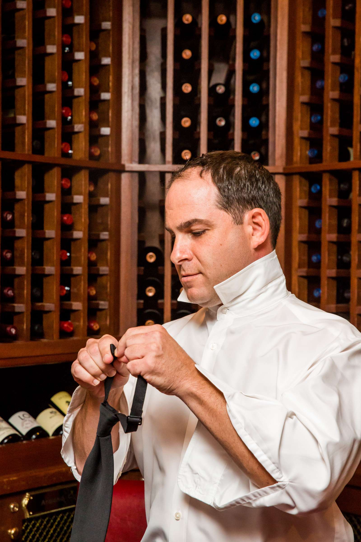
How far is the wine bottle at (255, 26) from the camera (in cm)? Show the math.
Edges: (254, 12), (254, 40)
True span: about 13.4 cm
Apparent span = 40 - 12 = 28 px
Focal length: about 540 px
Depth = focal length * true span / apparent span = 540 * 13.4 / 28 = 258.4 cm
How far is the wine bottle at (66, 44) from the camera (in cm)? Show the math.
Edges: (66, 33), (66, 53)
True span: about 8.8 cm
Apparent span = 53 - 33 = 20 px
Depth = focal length * true span / apparent span = 540 * 8.8 / 20 = 237.6 cm
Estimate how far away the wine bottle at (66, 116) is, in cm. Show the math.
Edges: (66, 106), (67, 124)
True span: about 8.4 cm
Apparent span = sqrt((67 - 66)^2 + (124 - 106)^2) = 18 px
Depth = focal length * true span / apparent span = 540 * 8.4 / 18 = 252.0 cm
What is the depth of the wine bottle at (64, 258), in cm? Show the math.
Edges: (64, 249), (64, 264)
True span: about 6.9 cm
Apparent span = 264 - 249 = 15 px
Depth = focal length * true span / apparent span = 540 * 6.9 / 15 = 248.4 cm
